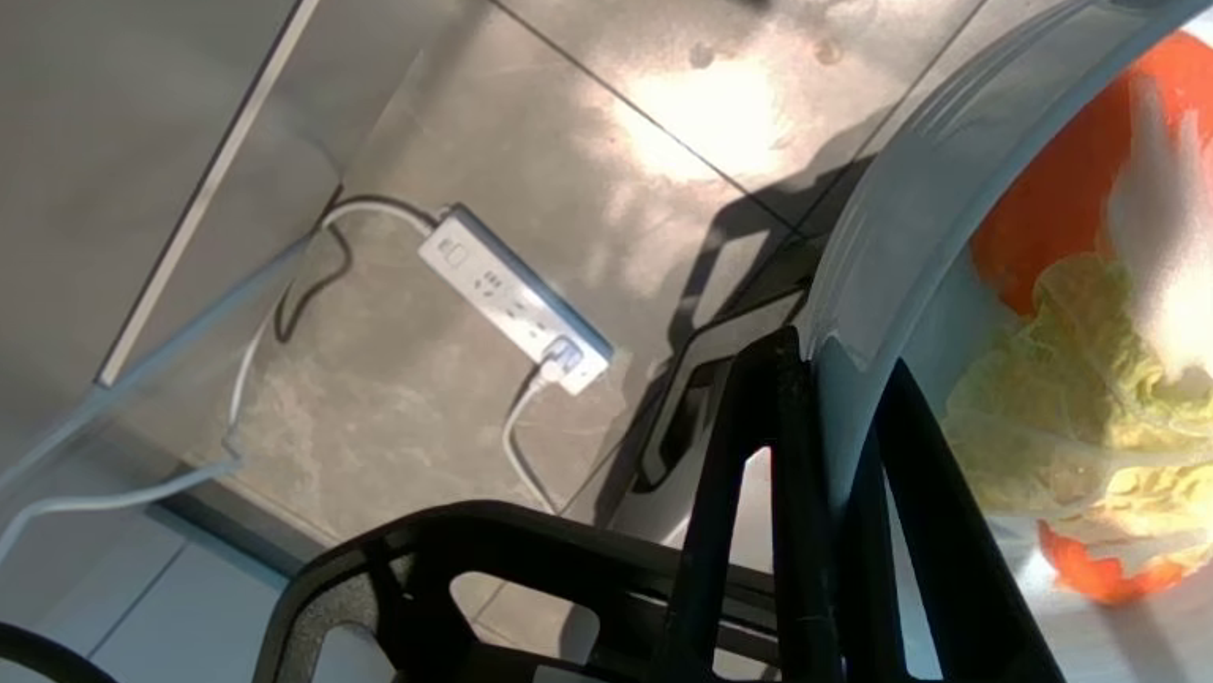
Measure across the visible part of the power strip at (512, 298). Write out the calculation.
True size ≈ 20.7 cm
Edge pixels: (438, 228), (595, 376)
Size in the image = sqrt((595 - 438)^2 + (376 - 228)^2) = 216 px
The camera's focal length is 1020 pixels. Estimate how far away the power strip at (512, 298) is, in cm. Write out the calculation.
Distance = focal length * true size / size in the image = 1020 * 20.7 / 216 = 97.8 cm
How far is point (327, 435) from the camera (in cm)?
109.6
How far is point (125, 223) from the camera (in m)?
0.47
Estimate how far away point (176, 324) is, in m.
0.68
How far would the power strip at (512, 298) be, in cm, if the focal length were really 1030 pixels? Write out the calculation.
Distance = focal length * true size / size in the image = 1030 * 20.7 / 216 = 98.7 cm
